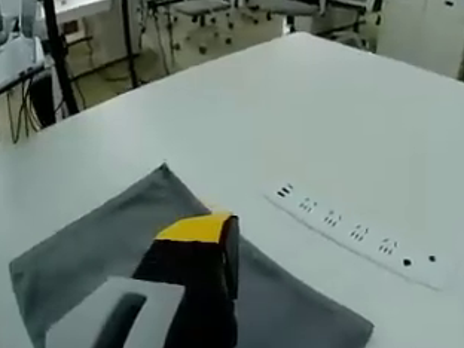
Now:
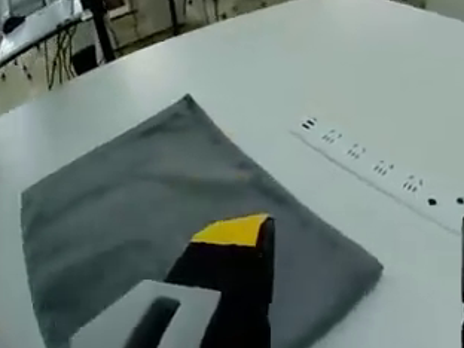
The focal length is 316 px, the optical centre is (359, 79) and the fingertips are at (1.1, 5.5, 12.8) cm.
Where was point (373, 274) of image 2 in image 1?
[363, 336]
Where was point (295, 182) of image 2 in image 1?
[281, 254]
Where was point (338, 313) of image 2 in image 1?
out of view
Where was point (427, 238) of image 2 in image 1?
[409, 297]
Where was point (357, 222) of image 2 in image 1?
[343, 288]
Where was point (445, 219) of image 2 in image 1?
[421, 277]
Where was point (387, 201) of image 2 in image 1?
[367, 265]
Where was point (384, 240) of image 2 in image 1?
[369, 303]
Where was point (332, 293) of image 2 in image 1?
out of view
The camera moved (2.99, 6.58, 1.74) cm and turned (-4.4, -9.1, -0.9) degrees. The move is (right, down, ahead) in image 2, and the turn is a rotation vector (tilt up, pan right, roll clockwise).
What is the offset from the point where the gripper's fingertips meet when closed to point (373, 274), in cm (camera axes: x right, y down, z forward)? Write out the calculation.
Match in image 1: (363, 336)
Lens distortion: noticeable, but triangulation still works here
Without the rotation = (363, 336) rotated by (4.4, 9.1, 0.9) degrees = (408, 301)
Parallax in x = 408 - 373 = 35 px
Pixels from centre = 408 - 359 = 49 px
Depth = (focal length · move right - pixels from centre · move ahead) / parallax = (316 · 2.99 - 49 · 1.74) / 35 = (944.84 - 85.26) / 35 = 859.58 / 35 = 24.6 cm
Right of the camera ≈ 1.3 cm
Down from the camera ≈ 17.8 cm
From the fingertips = (right, down, depth) - fingertips = (1.3, 17.8, 24.6) - (1.1, 5.5, 12.8) = (0.2, 12.3, 11.8) cm
Between the fingers? no
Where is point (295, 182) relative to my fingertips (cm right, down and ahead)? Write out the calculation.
Match in image 1: (281, 254)
Lens distortion: too large to triangulate
Depth by eye ≈ 34.2 cm
Right of the camera ≈ -7.3 cm
Down from the camera ≈ 11.8 cm
From the fingertips = (right, down, depth) - fingertips = (-7.3, 11.8, 34.2) - (1.1, 5.5, 12.8) = (-8.4, 6.3, 21.4) cm
Between the fingers? no
